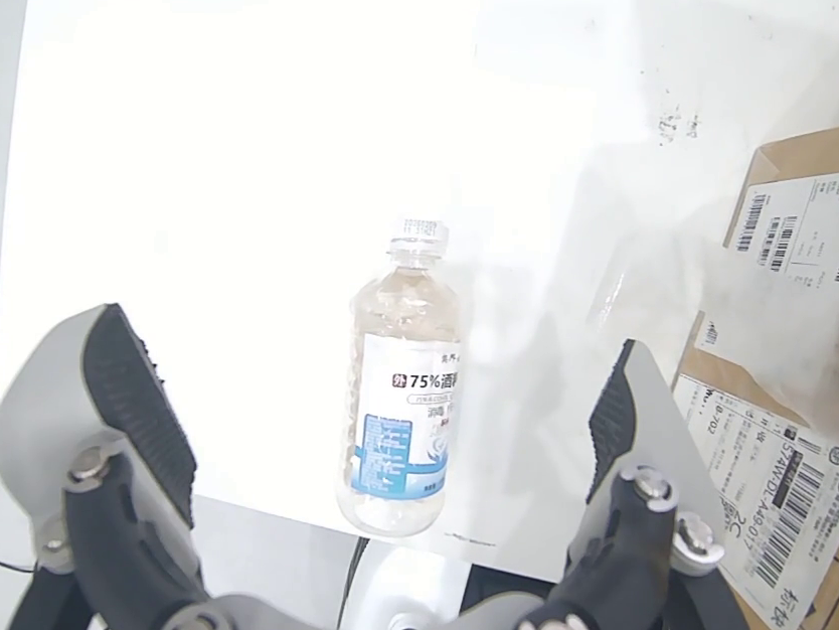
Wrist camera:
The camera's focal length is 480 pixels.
**Question:** How long is the bottle at (403,373), measured along its longest visible side? Write numbers in words.
**Answer:** seven inches

